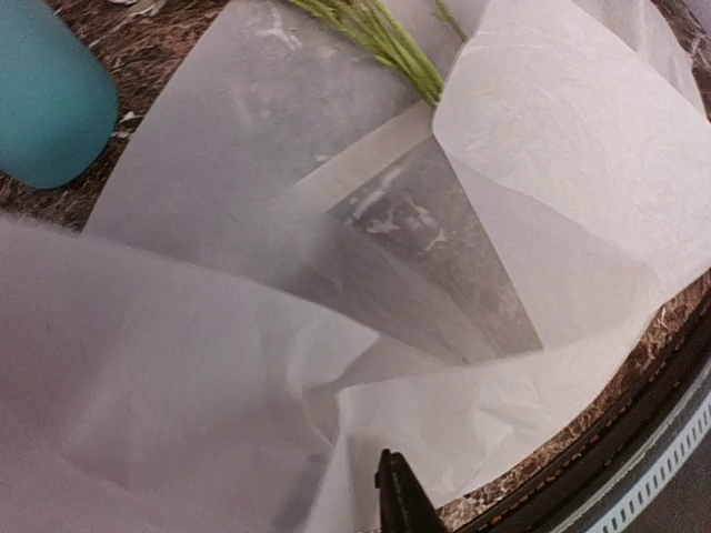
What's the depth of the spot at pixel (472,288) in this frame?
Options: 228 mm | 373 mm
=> 228 mm
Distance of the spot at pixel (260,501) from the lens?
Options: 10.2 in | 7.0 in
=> 7.0 in
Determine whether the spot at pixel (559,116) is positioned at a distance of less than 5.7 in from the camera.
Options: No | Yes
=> No
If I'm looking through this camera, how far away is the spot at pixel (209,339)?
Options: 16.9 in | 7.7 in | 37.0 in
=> 7.7 in
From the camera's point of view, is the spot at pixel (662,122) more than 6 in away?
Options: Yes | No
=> Yes
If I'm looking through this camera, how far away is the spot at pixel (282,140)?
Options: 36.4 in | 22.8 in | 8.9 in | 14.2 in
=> 8.9 in
